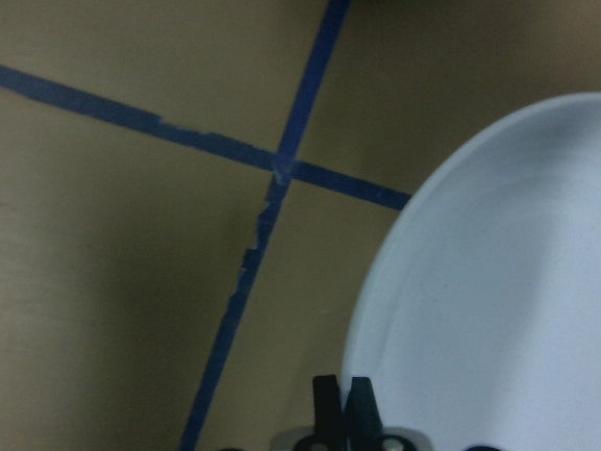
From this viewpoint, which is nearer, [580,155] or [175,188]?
[580,155]

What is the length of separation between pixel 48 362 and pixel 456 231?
208 millimetres

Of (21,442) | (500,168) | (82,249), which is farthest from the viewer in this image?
(21,442)

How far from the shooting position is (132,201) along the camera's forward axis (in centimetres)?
23.0

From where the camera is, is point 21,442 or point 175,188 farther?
point 21,442

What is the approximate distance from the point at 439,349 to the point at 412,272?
0.109 ft

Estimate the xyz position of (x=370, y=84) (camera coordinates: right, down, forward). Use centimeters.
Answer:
(3.4, -6.9, 23.9)

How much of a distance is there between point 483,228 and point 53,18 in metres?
0.194

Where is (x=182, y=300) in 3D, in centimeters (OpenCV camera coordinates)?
(-6.1, 3.9, 25.1)

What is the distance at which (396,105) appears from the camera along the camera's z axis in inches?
9.64

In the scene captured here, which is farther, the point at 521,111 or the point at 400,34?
the point at 400,34

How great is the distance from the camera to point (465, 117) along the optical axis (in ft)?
0.837

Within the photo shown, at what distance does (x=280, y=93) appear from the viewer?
231mm

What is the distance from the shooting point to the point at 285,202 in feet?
0.811

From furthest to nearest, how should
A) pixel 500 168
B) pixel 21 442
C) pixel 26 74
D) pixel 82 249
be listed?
pixel 21 442, pixel 82 249, pixel 26 74, pixel 500 168

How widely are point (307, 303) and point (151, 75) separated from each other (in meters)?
0.140

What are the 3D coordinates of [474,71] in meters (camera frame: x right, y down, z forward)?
(0.089, -0.079, 0.249)

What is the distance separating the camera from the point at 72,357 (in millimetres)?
246

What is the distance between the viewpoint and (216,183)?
9.31 inches

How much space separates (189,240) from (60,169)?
2.59 inches

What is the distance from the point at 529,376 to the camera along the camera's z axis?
0.638ft

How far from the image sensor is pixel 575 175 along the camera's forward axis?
0.187 meters
